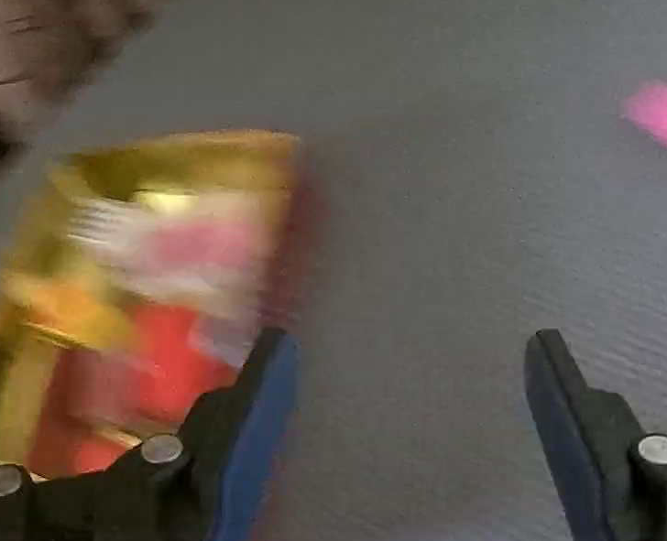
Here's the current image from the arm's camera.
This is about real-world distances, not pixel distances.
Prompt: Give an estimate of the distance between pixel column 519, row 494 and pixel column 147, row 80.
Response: approximately 42.3 centimetres

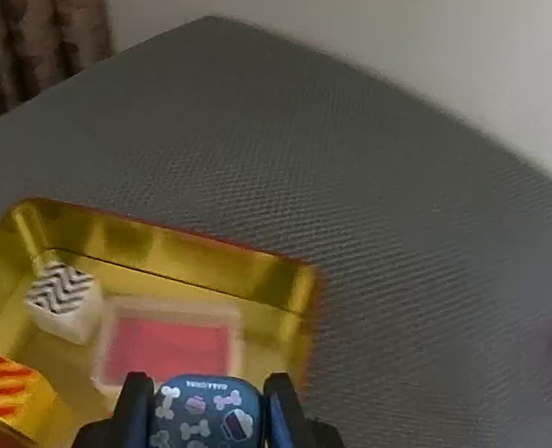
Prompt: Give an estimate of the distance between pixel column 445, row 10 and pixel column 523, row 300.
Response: approximately 28.4 centimetres

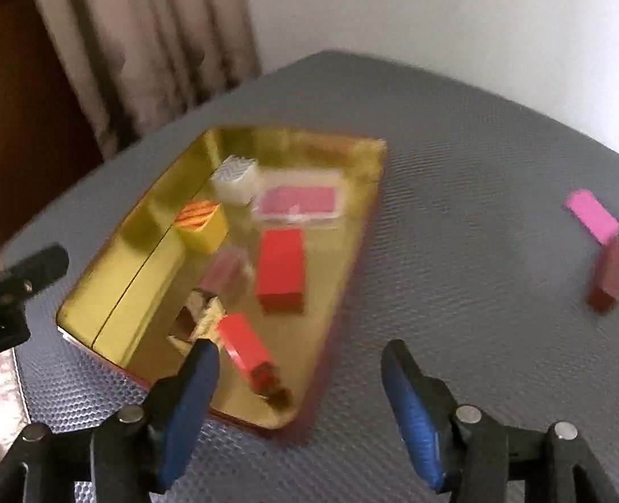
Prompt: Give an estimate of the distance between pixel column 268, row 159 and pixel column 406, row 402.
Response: approximately 29.7 centimetres

